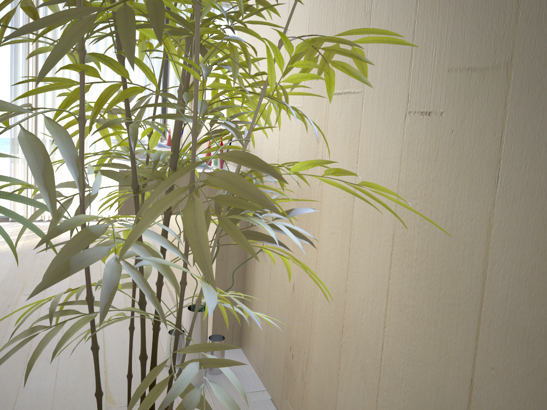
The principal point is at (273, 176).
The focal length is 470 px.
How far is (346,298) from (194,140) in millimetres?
730

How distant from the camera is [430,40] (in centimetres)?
95

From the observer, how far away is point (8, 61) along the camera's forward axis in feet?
41.8

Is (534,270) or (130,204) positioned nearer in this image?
(534,270)

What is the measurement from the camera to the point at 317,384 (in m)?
1.37

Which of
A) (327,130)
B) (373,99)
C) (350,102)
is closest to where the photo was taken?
(373,99)

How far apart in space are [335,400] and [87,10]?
3.85 ft

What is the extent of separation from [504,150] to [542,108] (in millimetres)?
91

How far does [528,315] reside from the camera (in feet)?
2.36

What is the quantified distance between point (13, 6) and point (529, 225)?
416 cm

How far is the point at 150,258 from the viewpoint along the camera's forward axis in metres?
0.55

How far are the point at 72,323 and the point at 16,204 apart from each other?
213 cm

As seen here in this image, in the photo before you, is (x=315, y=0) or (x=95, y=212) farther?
(x=95, y=212)

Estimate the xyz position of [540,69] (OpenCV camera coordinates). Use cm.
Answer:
(40, -16, 71)

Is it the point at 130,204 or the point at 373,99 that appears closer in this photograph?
the point at 373,99

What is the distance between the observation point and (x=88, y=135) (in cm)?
407

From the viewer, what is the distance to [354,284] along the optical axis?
1.19 metres

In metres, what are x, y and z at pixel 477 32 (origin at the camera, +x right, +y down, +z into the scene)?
(0.36, -0.25, 0.83)

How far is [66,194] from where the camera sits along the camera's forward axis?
13.4ft

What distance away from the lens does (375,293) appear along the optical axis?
3.63ft

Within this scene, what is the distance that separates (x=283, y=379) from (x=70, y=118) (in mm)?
3155

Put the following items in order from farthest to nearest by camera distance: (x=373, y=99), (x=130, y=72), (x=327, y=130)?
(x=130, y=72) → (x=327, y=130) → (x=373, y=99)

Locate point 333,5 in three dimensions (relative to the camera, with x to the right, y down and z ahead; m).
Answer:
(0.17, -0.49, 1.34)
